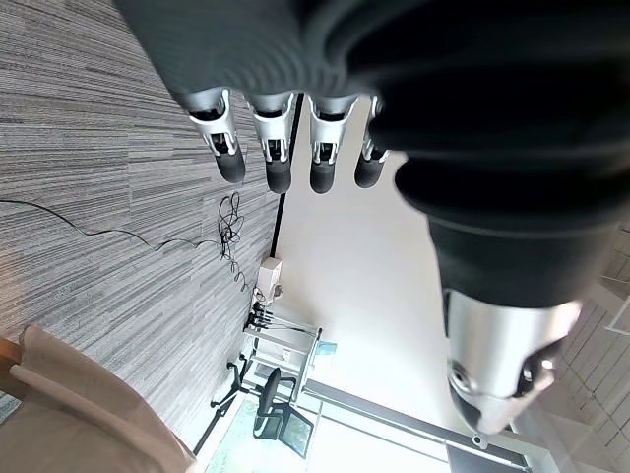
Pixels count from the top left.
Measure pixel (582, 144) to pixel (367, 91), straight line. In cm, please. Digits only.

4.1

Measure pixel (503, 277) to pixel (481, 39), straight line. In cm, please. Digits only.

4.4

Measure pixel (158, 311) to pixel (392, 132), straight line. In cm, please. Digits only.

142.1

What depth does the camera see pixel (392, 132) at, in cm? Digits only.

6.4

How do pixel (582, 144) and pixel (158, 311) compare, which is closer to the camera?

pixel (582, 144)

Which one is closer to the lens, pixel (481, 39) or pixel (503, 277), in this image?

pixel (481, 39)

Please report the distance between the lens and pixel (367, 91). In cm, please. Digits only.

6.8

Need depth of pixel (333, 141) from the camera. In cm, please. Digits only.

13.7

